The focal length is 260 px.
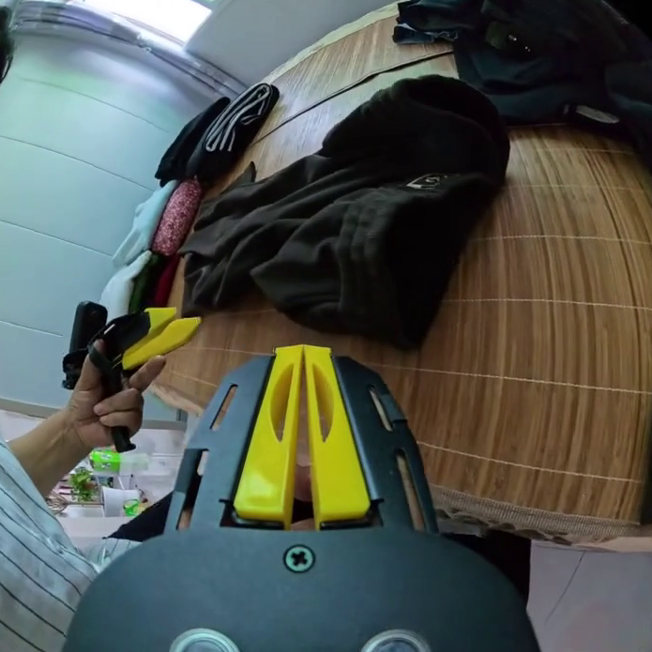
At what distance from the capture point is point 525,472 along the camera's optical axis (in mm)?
177

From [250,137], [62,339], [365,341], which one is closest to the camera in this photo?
[365,341]

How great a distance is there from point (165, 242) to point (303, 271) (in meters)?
0.880

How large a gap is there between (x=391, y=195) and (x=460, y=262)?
111 mm

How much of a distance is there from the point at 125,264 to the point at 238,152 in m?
0.662

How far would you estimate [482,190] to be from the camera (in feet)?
0.866

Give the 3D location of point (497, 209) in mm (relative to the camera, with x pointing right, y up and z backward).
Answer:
(205, 143, -267)

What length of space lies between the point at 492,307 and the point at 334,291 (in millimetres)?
181

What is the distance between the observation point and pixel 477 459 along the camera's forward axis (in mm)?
208

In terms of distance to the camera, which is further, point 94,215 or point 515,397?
point 94,215

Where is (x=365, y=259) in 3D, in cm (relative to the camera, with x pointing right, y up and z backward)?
(3.5, 6.0, -23.3)

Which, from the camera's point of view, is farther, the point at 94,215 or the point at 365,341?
the point at 94,215

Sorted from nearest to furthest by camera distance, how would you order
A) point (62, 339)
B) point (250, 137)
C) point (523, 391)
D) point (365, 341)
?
point (523, 391)
point (365, 341)
point (250, 137)
point (62, 339)

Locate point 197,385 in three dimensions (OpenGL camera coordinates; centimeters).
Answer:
(-30.0, -13.3, -55.6)

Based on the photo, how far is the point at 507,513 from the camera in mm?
171

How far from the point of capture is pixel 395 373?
0.289m

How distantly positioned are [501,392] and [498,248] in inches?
6.11

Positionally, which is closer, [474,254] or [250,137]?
[474,254]

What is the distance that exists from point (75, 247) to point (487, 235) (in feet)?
7.435

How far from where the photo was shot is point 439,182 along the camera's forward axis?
24.5cm

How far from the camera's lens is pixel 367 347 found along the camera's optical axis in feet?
1.056

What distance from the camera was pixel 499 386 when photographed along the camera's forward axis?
0.720 feet

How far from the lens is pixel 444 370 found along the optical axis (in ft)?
0.847
